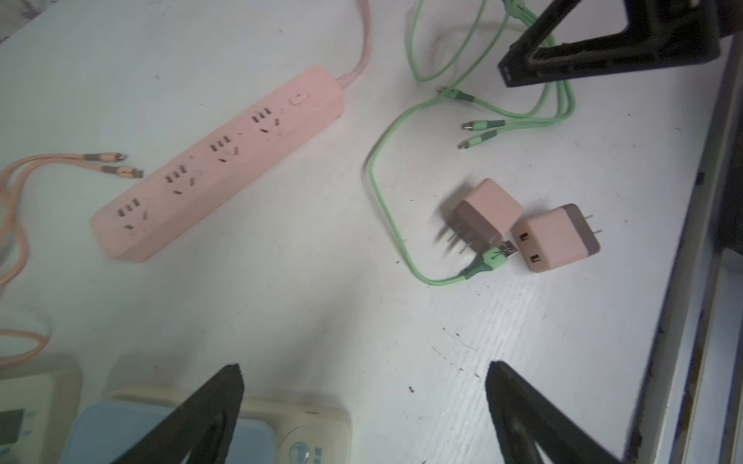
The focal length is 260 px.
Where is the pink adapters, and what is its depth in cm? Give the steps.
Pixel: (487, 213)
Edge pixels: (463, 241), (507, 193)
Apparent size = √((507 − 463)² + (241 − 193)²) = 65 px
Actual size ≈ 5.2 cm
Distance = focal length × actual size ÷ apparent size = 260 × 5.2 ÷ 65 = 20.8 cm
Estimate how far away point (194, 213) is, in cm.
22.2
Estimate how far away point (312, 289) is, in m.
0.215
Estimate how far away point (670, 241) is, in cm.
22.8
